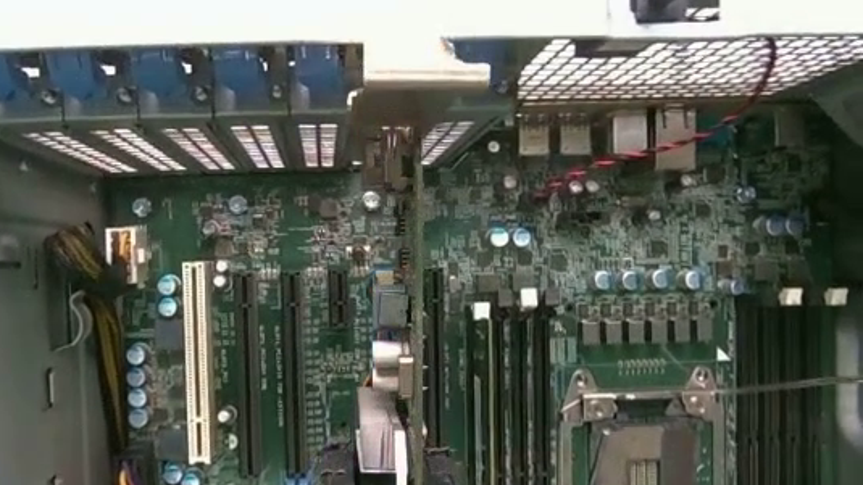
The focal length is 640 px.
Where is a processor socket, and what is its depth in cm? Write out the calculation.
Position in the image: (639, 472)
Opposite edges: (558, 466), (725, 463)
Apparent span = √((725 - 558)² + (466 - 463)²) = 167 px
Physical span ≈ 7.8 cm
Depth = focal length × physical span / apparent span = 640 × 7.8 / 167 = 29.9 cm
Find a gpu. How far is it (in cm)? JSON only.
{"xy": [381, 450], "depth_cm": 14.4}
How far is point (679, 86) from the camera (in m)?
0.23
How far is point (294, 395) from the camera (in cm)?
27.9
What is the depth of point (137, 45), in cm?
13.0
